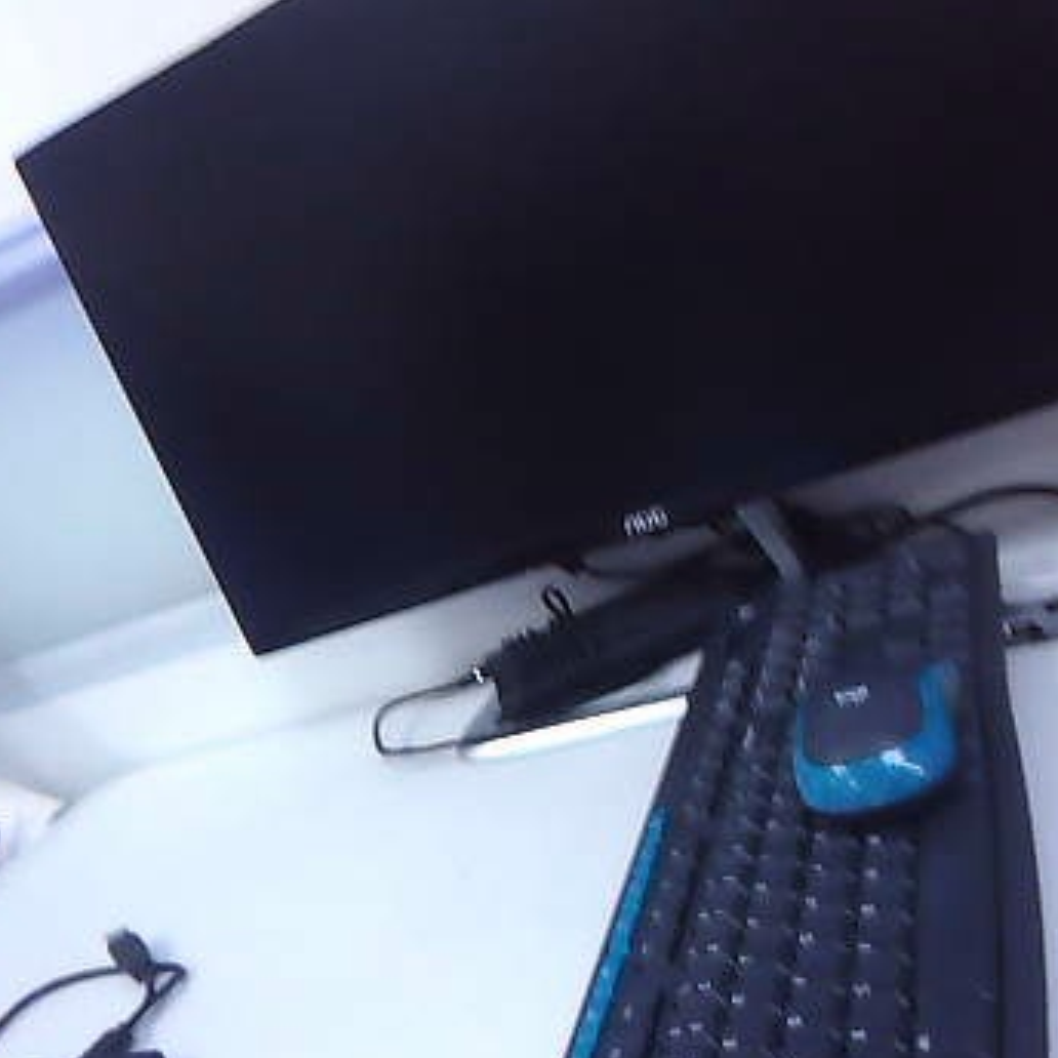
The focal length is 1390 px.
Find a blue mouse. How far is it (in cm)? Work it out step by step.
Location: (871, 721)
Endpoints: (795, 733), (954, 733)
Size in the image = 954 - 795 = 159 px
Physical size ≈ 5.3 cm
Distance = focal length × physical size / size in the image = 1390 × 5.3 / 159 = 46.3 cm
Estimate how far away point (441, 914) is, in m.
0.61
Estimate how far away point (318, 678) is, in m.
0.96
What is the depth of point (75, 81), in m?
0.90
